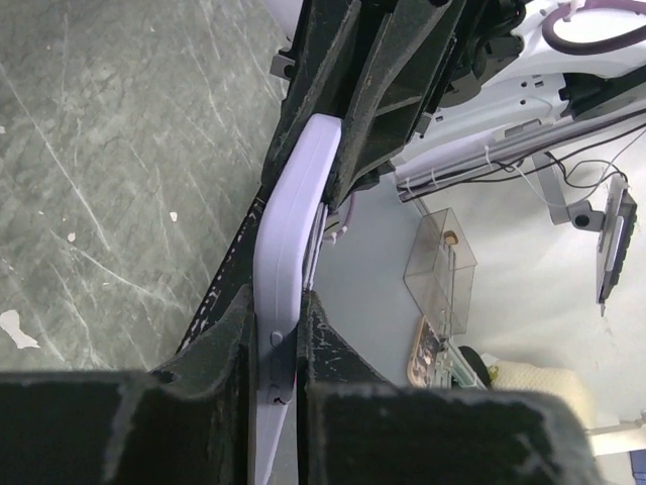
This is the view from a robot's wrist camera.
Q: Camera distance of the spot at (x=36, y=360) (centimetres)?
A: 29.9 centimeters
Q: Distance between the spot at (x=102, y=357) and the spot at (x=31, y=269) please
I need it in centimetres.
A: 8.6 centimeters
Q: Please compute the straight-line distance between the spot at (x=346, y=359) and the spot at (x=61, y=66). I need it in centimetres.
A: 41.3 centimeters
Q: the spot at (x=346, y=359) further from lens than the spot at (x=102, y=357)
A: no
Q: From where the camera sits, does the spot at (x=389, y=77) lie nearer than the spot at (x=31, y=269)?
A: yes
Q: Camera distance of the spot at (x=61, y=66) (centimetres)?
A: 37.3 centimeters
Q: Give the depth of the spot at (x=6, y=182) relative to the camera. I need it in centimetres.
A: 31.3 centimeters
